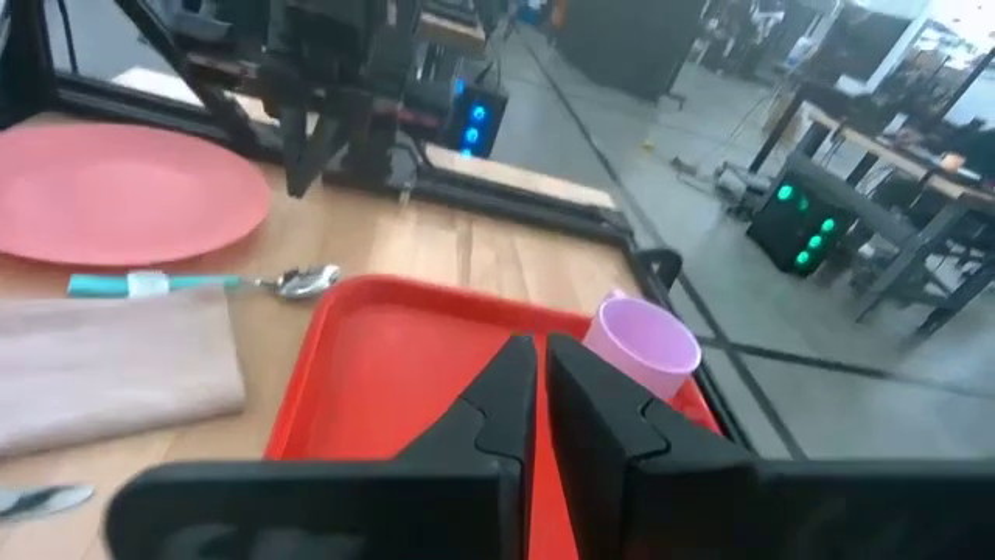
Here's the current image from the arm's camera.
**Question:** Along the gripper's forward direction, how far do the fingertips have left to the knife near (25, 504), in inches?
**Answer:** roughly 4.1 in

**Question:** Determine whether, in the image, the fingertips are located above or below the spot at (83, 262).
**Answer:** below

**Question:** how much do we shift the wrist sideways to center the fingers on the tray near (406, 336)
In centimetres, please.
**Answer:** left: 9.0 cm

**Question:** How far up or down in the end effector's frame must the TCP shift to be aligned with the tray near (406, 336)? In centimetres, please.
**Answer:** down: 14.7 cm

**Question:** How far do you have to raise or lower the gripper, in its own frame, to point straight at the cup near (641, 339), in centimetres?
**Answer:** down: 14.8 cm

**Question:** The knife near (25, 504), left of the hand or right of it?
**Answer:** left

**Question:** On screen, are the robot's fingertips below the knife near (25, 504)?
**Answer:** nope

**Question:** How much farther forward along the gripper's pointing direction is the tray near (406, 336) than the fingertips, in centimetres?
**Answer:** roughly 30.0 cm

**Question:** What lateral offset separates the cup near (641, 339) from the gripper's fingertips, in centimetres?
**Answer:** right: 11.4 cm

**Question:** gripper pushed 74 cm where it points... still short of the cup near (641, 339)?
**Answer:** nope

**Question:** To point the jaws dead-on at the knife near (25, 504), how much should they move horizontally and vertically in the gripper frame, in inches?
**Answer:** left: 10.0 in / down: 5.7 in

